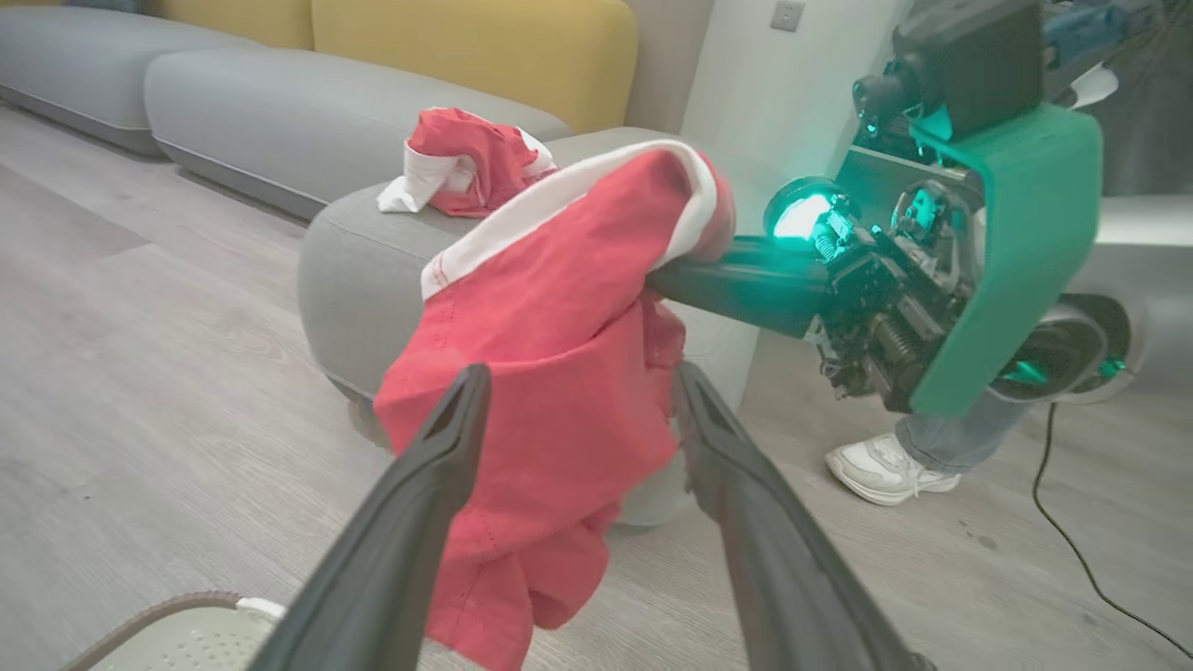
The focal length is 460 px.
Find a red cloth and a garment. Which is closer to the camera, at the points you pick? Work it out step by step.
Red cloth: at (541, 310), depth ≈ 17.0 cm
Garment: at (478, 159), depth ≈ 51.4 cm
Depths: 17.0 < 51.4
Answer: red cloth
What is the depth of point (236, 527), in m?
0.556
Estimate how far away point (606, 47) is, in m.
1.343
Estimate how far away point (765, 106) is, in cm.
158.6
